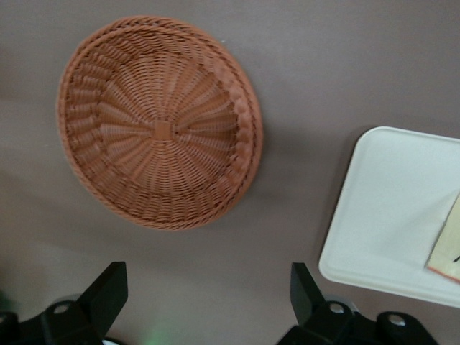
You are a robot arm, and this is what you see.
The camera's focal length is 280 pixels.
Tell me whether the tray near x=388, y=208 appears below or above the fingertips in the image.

Above.

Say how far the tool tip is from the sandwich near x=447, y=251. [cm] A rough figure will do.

45

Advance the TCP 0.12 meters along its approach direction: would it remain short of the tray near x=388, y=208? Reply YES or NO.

YES.

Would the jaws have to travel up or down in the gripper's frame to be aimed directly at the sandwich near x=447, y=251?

down

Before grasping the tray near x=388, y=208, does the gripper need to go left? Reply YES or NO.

NO.

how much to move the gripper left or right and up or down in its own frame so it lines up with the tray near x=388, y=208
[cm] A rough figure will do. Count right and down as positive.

25, 4

